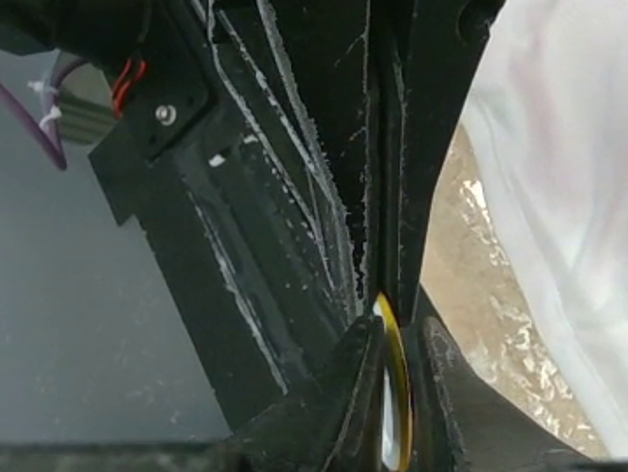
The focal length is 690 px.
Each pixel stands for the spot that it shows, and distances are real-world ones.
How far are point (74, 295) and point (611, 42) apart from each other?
39.9cm

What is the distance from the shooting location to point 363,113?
12.6cm

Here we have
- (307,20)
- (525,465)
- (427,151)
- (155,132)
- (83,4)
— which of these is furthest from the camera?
(155,132)

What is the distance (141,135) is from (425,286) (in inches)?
9.29

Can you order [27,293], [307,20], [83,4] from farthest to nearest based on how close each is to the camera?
[27,293] → [83,4] → [307,20]

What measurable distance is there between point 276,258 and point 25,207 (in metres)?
0.252

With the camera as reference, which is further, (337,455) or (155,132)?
(155,132)

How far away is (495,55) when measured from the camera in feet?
1.133

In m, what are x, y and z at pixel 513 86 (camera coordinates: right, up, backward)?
(0.100, 0.075, -0.338)

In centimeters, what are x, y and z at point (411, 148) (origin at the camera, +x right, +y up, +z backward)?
(1.9, 1.7, -13.3)

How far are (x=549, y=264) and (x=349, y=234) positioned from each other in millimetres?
208

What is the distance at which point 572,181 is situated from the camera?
318 mm

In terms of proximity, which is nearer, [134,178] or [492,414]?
[492,414]

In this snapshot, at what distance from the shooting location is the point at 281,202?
1.387 feet

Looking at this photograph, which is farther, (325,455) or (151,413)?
(151,413)

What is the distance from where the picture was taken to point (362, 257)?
0.147 meters

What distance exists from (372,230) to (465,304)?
0.220m

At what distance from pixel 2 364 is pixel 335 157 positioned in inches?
20.08

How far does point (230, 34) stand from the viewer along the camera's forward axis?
0.501 feet

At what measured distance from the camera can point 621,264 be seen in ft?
0.992

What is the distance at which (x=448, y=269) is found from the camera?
1.177ft

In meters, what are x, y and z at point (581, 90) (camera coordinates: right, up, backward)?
(0.129, 0.071, -0.321)

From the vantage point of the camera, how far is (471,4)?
0.379 ft
